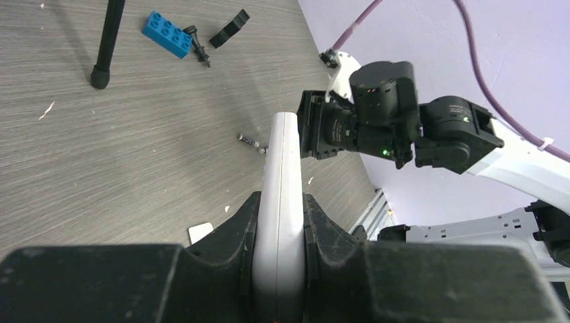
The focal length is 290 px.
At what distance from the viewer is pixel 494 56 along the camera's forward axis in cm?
64.3

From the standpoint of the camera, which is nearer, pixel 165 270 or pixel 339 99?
pixel 165 270

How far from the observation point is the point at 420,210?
2.737ft

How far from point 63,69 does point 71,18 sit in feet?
0.232

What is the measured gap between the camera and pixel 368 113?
332mm

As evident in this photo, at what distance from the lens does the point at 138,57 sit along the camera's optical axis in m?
0.389

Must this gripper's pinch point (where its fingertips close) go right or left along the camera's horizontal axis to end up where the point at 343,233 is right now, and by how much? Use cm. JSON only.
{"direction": "right", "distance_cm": 2.1}

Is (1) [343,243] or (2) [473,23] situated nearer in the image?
(1) [343,243]

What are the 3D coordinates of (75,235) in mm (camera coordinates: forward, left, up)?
(283, 207, -73)

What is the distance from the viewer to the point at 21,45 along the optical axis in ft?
0.961

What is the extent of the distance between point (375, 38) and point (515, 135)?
513mm

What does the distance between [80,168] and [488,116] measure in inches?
18.17

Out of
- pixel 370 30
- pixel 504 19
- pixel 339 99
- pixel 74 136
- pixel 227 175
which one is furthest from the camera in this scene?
pixel 370 30

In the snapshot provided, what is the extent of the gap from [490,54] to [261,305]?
2.573 feet

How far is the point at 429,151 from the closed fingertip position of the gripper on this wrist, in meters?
0.242

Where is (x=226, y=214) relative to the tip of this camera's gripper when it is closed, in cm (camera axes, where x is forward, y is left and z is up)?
(28.0, 8.3, -6.0)

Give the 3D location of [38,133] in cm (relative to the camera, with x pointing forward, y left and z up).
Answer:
(28.4, 24.4, 2.8)

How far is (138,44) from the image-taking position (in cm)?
39.4

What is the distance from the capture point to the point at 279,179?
121 millimetres

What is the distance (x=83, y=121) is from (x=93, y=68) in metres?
0.070

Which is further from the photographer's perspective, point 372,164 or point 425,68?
point 372,164

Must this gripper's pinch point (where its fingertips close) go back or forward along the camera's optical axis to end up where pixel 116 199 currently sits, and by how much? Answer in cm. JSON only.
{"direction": "forward", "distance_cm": 17.1}

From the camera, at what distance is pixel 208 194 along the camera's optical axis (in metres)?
0.414

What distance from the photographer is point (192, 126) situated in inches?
16.72

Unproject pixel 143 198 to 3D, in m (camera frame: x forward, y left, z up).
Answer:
(0.344, 0.168, -0.044)

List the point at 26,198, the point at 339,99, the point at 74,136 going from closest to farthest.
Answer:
the point at 26,198 < the point at 74,136 < the point at 339,99
